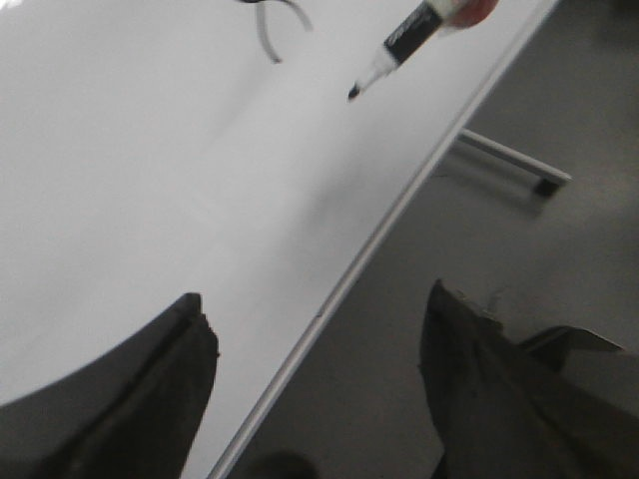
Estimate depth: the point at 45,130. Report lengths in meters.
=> 0.285 m
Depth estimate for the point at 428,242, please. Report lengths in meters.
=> 1.236 m
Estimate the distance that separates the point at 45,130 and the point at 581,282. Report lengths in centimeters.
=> 116.3 cm
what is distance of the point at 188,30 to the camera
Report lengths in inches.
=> 12.8 in
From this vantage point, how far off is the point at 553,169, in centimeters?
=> 126.1 cm
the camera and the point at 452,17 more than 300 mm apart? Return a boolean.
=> False
